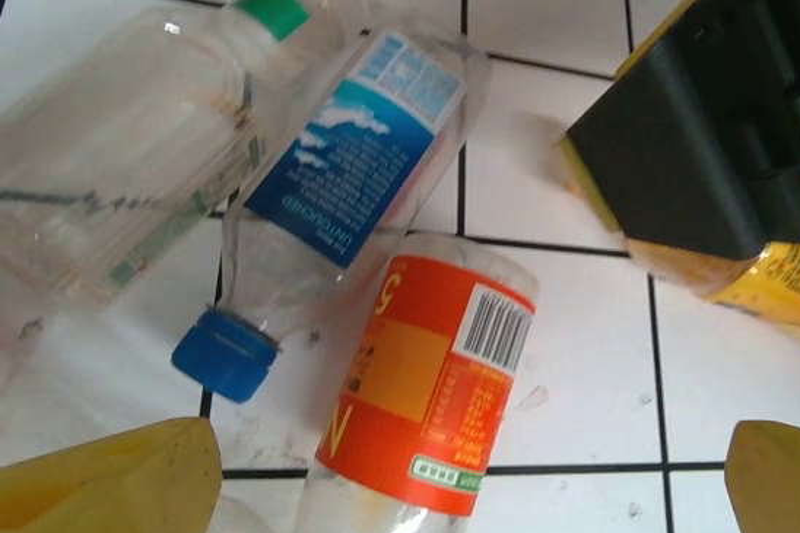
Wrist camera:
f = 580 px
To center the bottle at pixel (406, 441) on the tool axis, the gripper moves 2.0 centimeters to the left and 6.4 centimeters down.
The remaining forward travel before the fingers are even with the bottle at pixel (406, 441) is 6.3 centimeters.
